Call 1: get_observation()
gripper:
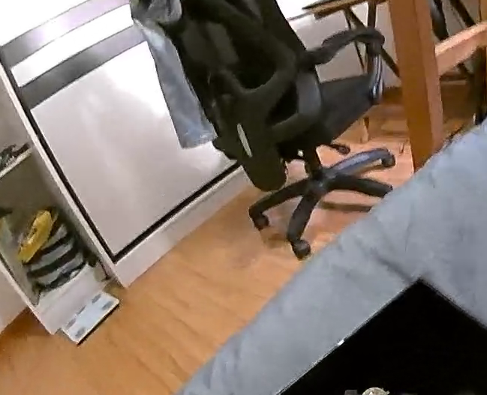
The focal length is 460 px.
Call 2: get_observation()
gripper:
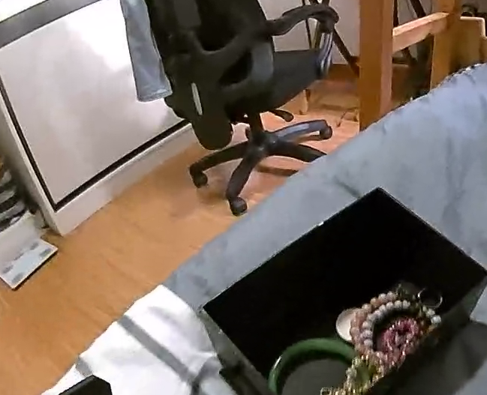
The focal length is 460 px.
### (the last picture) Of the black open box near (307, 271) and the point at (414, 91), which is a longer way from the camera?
The point at (414, 91)

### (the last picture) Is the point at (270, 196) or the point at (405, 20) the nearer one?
The point at (270, 196)

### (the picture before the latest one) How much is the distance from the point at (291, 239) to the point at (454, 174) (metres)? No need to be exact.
1.2 meters

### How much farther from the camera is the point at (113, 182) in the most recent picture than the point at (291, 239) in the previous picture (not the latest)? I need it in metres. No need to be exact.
0.6 meters

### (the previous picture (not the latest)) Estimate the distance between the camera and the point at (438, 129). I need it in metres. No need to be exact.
0.6 meters

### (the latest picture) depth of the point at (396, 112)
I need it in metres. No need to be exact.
0.5 meters

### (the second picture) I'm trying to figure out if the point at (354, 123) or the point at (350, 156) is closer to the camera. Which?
The point at (350, 156)

